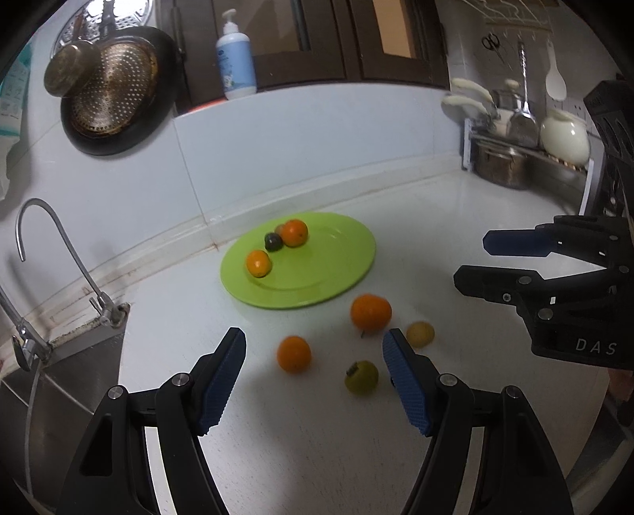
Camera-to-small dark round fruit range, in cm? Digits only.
35.4

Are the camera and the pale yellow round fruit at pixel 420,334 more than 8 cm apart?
Yes

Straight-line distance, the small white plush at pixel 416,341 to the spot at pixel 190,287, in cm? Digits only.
Not found

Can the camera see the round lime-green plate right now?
Yes

